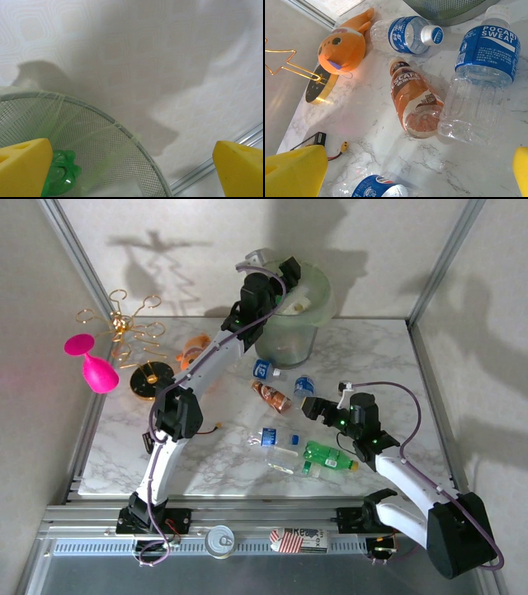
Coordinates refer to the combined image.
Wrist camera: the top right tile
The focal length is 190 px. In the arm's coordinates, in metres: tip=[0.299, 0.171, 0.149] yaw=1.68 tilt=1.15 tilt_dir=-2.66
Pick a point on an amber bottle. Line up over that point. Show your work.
Amber bottle: pixel (416, 101)
Going straight down, the gripper lands at: (506, 182)
Offset right in the picture ≈ -0.060 m
Offset up in the picture ≈ 0.080 m
Picture right, in the arm's axes = (cos(yaw), sin(yaw)) = (cos(1.68), sin(1.68)) = (-0.109, 0.994)
Picture up, in the arm's axes = (-sin(yaw), cos(yaw)) = (-0.994, -0.109)
Move = offset right × picture right + offset up × picture up = -0.060 × (-0.109, 0.994) + 0.080 × (-0.994, -0.109) = (-0.073, -0.068) m
Target = tip + move = (0.299, 0.171) + (-0.073, -0.068) = (0.226, 0.103) m
Length of the move = √((-0.073)² + (-0.068)²) = 0.100 m
Lined up before the move (within 0.02 m)? 0.100 ≥ 0.02, so no
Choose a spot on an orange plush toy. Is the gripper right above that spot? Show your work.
Orange plush toy: pixel (342, 45)
Going straight down, the gripper lands at: (506, 182)
Offset right in the picture ≈ -0.260 m
Offset up in the picture ≈ 0.275 m
Picture right, in the arm's axes = (cos(yaw), sin(yaw)) = (cos(1.68), sin(1.68)) = (-0.109, 0.994)
Picture up, in the arm's axes = (-sin(yaw), cos(yaw)) = (-0.994, -0.109)
Move = offset right × picture right + offset up × picture up = -0.260 × (-0.109, 0.994) + 0.275 × (-0.994, -0.109) = (-0.245, -0.288) m
Target = tip + move = (0.299, 0.171) + (-0.245, -0.288) = (0.054, -0.117) m
Length of the move = √((-0.245)² + (-0.288)²) = 0.378 m
Lined up (within 0.02 m)? 0.378 ≥ 0.02, so no
